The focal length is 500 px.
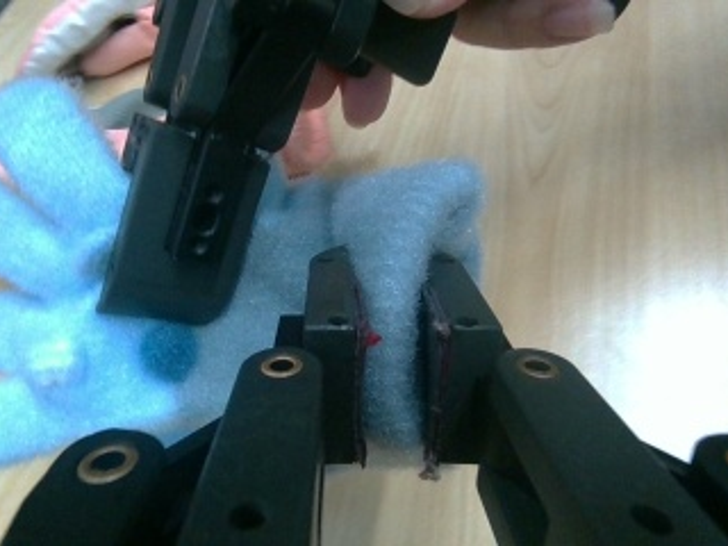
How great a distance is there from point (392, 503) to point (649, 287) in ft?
0.422

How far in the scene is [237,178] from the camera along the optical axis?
9.2cm

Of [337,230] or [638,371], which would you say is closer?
[337,230]

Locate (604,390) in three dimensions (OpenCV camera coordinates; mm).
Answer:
(86, 42, 183)

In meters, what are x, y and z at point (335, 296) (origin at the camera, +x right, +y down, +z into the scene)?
(-0.005, 0.004, 0.080)

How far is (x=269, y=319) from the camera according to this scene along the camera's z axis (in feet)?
0.346

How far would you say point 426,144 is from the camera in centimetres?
25.6

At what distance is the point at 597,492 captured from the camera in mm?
49

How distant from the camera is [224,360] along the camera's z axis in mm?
113

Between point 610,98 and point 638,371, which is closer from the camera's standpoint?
point 638,371

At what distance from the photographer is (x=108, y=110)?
0.278 metres

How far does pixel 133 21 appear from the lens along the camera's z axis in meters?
0.319

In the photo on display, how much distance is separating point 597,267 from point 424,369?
15.1 cm

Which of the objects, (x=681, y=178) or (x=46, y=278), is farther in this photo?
(x=681, y=178)

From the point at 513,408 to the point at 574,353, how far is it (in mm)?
141

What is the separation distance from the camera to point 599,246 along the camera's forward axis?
210 mm

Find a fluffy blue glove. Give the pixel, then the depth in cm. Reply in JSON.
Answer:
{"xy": [46, 331], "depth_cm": 10.3}

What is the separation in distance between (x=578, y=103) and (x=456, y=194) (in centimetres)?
18.4
